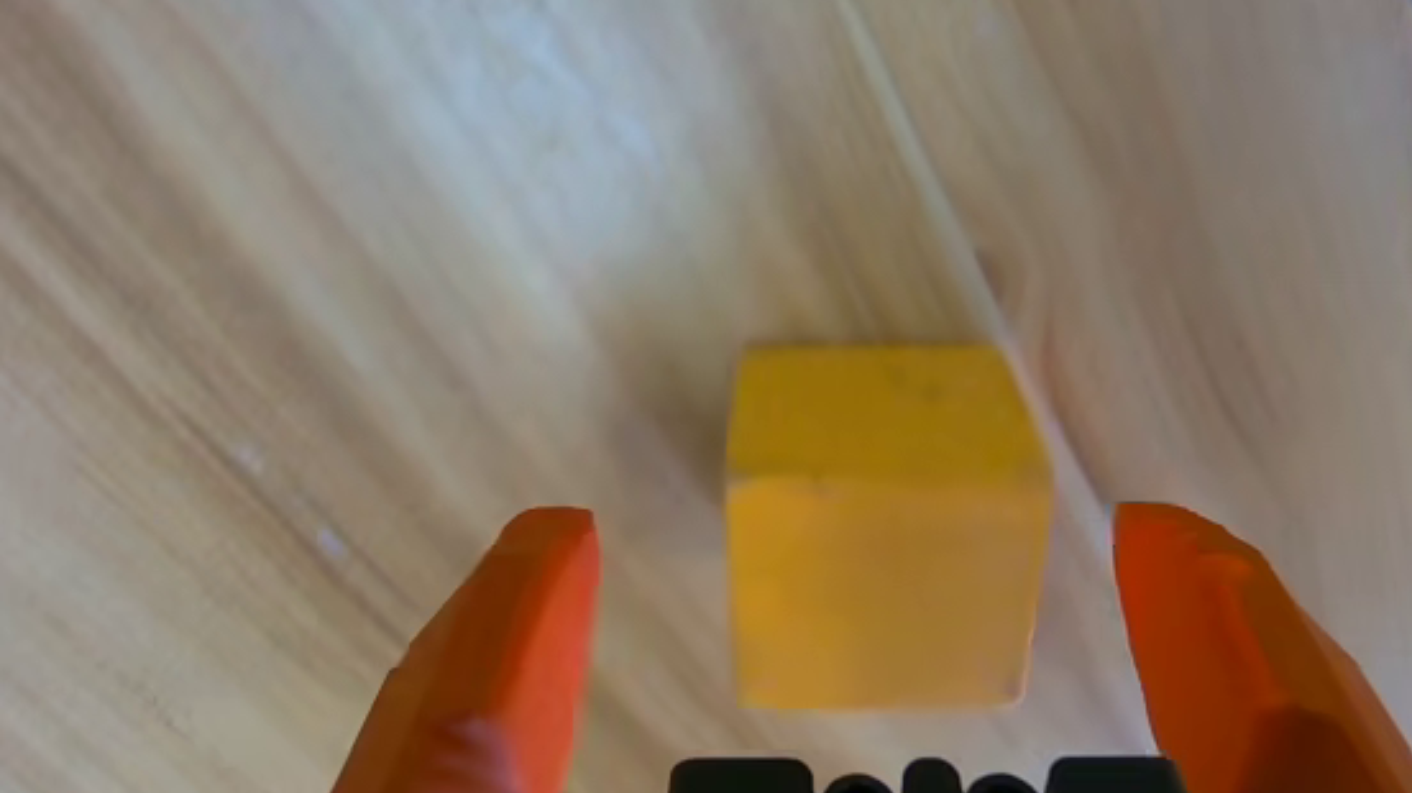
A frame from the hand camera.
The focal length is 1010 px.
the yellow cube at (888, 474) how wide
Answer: 3.9 centimeters.
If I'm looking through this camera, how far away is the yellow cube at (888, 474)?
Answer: 12.2 centimeters.
